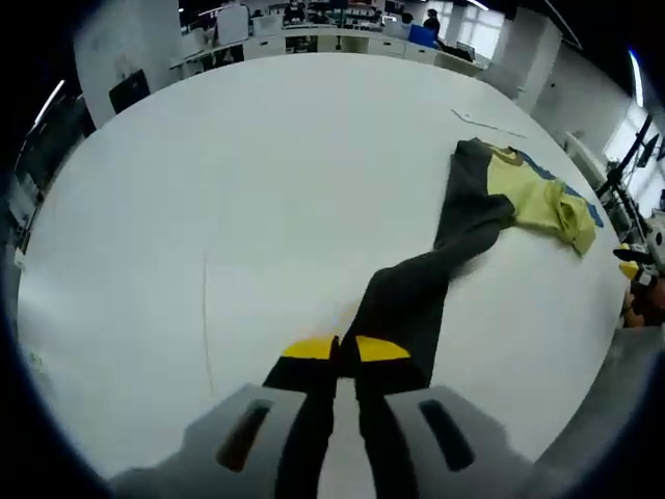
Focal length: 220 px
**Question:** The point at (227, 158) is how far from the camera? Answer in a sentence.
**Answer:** The z-distance from the camera to the point at (227, 158) is 10.4 in.

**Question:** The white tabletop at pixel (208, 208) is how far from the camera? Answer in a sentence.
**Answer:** The z-distance from the camera to the white tabletop at pixel (208, 208) is 8.8 in.

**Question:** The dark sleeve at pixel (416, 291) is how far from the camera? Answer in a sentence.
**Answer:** The z-distance from the camera to the dark sleeve at pixel (416, 291) is 6.1 in.

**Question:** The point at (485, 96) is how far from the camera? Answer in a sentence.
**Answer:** The z-distance from the camera to the point at (485, 96) is 21.6 in.

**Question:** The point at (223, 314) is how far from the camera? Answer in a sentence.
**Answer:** The z-distance from the camera to the point at (223, 314) is 6.5 in.

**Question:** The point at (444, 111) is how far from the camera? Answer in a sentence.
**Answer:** The z-distance from the camera to the point at (444, 111) is 14.5 in.

